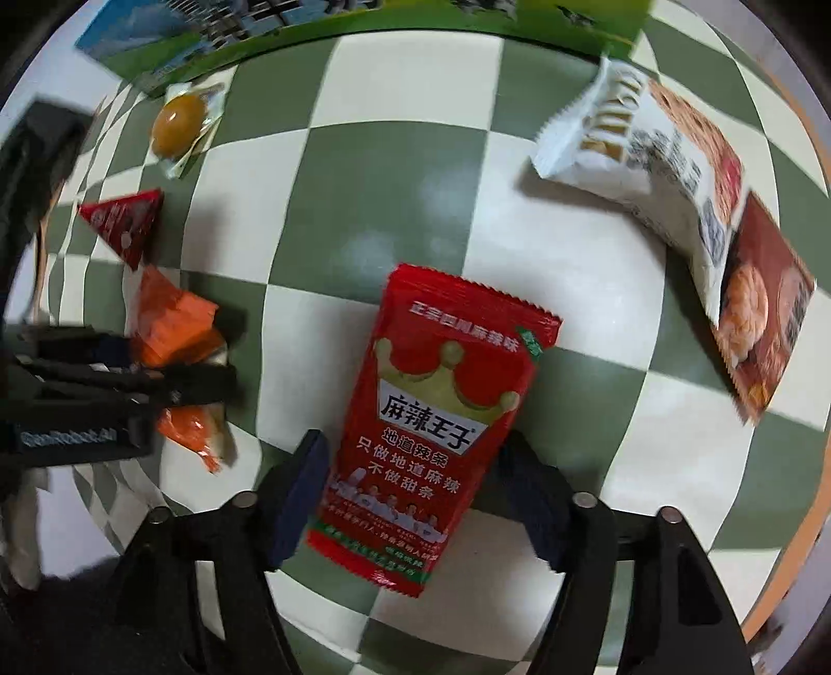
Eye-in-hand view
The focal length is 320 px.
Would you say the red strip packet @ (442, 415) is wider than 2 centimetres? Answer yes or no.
yes
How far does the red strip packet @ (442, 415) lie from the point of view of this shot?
9.0 centimetres
